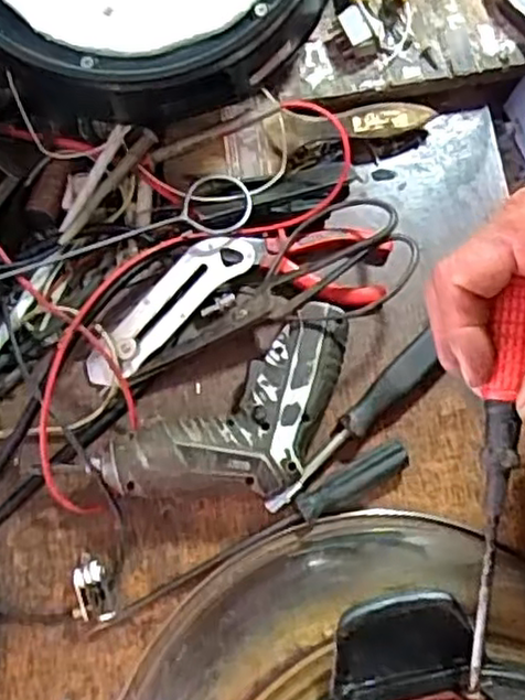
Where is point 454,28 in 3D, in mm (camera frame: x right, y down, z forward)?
(144, -241, 545)

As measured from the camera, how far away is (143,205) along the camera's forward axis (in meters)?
0.529

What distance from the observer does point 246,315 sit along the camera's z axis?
0.503m

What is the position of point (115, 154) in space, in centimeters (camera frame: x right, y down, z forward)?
(-10.2, -13.7, 52.3)

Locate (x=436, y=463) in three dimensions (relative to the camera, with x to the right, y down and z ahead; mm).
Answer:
(117, 75, 516)

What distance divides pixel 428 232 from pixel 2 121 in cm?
31.8

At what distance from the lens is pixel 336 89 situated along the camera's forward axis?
20.98 inches

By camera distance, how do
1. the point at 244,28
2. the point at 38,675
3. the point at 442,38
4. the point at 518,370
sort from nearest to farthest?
the point at 518,370, the point at 244,28, the point at 38,675, the point at 442,38

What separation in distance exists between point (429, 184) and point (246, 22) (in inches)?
7.46

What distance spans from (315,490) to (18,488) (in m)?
0.192

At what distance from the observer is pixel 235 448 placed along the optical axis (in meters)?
0.472

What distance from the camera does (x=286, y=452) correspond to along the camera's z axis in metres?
0.476

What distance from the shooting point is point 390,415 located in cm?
51.7

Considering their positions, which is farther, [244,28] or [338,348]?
[338,348]

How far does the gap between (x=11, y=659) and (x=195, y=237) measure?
28.6cm

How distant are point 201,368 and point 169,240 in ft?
0.298

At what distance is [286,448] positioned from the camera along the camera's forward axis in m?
0.476

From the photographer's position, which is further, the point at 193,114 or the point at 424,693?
the point at 193,114

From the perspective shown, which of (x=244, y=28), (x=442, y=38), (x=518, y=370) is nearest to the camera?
(x=518, y=370)

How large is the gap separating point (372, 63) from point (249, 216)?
0.487 feet

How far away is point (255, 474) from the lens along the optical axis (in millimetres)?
473

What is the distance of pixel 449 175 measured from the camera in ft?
1.823

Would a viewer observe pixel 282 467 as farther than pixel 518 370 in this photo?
Yes
